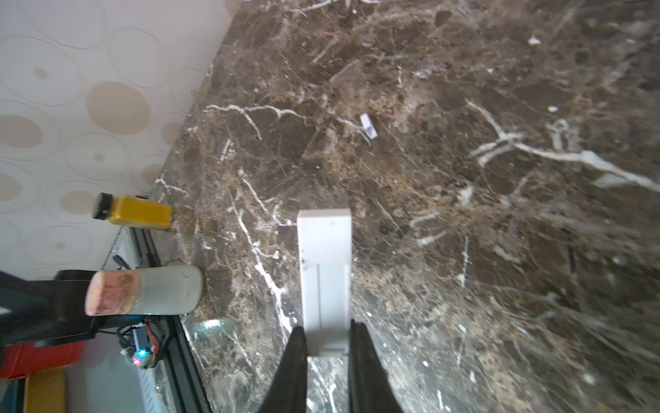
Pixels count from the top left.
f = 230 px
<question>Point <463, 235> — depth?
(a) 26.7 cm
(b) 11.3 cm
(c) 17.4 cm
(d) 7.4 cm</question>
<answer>c</answer>
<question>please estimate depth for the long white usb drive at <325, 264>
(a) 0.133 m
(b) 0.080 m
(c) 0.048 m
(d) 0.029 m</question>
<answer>b</answer>
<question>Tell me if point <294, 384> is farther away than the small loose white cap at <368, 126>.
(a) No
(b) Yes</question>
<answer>a</answer>
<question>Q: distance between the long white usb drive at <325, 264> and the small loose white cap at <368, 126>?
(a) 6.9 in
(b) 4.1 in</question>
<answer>a</answer>
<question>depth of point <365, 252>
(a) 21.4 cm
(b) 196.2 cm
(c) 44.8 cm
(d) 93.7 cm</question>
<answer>a</answer>
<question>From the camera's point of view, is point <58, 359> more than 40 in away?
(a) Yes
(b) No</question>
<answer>b</answer>
